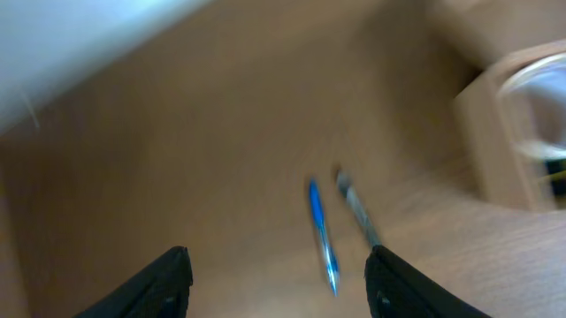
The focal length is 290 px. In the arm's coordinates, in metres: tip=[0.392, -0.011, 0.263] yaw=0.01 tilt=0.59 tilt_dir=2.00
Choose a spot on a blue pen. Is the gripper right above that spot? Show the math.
Blue pen: at (332, 270)
Going straight down, the gripper lands at: (341, 203)
Offset right in the image ≈ -0.011 m
Offset up in the image ≈ -0.084 m
Image right, in the arm's axes = (cos(yaw), sin(yaw)) = (cos(0.01), sin(0.01)) = (1.000, 0.010)
Image up, in the arm's axes = (-sin(yaw), cos(yaw)) = (-0.010, 1.000)
Move = offset right * image right + offset up * image up = -0.011 * (1.000, 0.010) + (-0.084) * (-0.010, 1.000) = (-0.010, -0.084) m
New position = tip + move = (0.392, -0.011) + (-0.010, -0.084) = (0.382, -0.095) m
Length of the move = sqrt((-0.010)^2 + (-0.084)^2) = 0.085 m
Lined up (within 0.02 m)? 0.085 >= 0.02, so no
